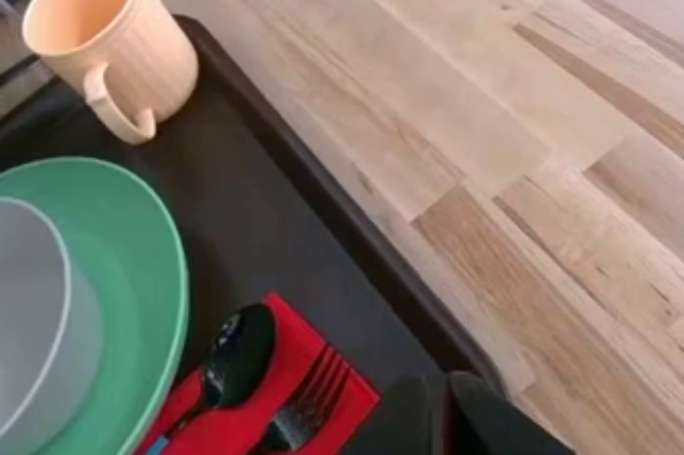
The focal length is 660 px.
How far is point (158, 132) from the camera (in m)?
0.474
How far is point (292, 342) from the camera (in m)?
0.363
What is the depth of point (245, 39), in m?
0.493
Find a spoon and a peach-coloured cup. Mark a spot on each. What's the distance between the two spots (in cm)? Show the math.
Spoon: pixel (237, 365), depth ≈ 35.2 cm
Peach-coloured cup: pixel (106, 41), depth ≈ 39.6 cm
Gap across the image ≈ 21.1 cm
Depth gap = 39.6 - 35.2 = 4.4 cm
Distance = √(gap across the image² + depth gap²) = √(21.1² + 4.4²) = 21.6 cm
